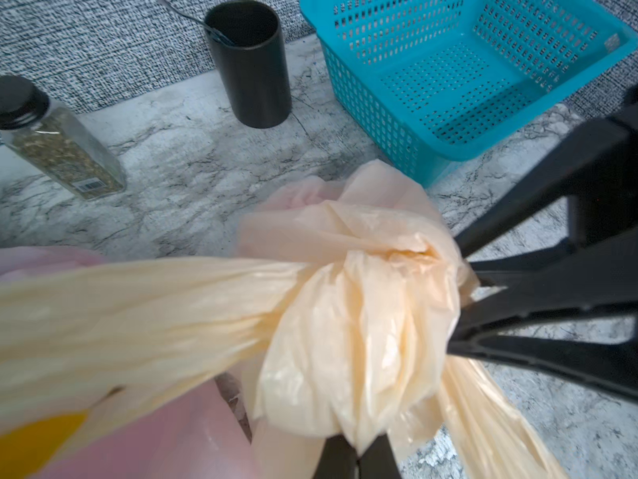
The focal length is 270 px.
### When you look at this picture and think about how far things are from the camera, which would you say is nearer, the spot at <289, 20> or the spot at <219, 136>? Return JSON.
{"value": "spot at <219, 136>"}

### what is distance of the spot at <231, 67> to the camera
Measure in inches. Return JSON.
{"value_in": 11.6}

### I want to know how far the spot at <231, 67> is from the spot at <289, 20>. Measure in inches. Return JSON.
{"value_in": 8.8}

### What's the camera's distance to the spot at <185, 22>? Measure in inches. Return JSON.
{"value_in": 15.1}

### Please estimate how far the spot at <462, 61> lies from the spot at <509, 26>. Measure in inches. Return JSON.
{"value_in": 3.0}

